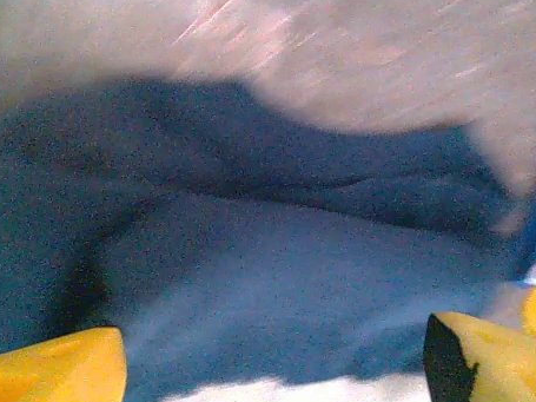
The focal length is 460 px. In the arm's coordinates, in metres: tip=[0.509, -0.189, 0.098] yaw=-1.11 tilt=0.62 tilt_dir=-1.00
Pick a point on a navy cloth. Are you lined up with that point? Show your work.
Navy cloth: pixel (252, 244)
Where the gripper would land, going straight down: (162, 226)
Gap right in the picture ≈ 0.026 m
Gap up in the picture ≈ -0.012 m
Picture right, in the arm's axes = (cos(yaw), sin(yaw)) = (cos(-1.11), sin(-1.11)) = (0.445, -0.896)
Picture up, in the arm's axes = (-sin(yaw), cos(yaw)) = (0.896, 0.445)
Move = gap right × picture right + gap up × picture up = 0.026 × (0.445, -0.896) + (-0.012) × (0.896, 0.445) = (0.001, -0.029) m
Goal = tip + move = (0.509, -0.189) + (0.001, -0.029) = (0.510, -0.218) m
Distance to move = √(0.001² + (-0.029)²) = 0.029 m
Lined up (within 0.02 m)? 0.029 ≥ 0.02, so no
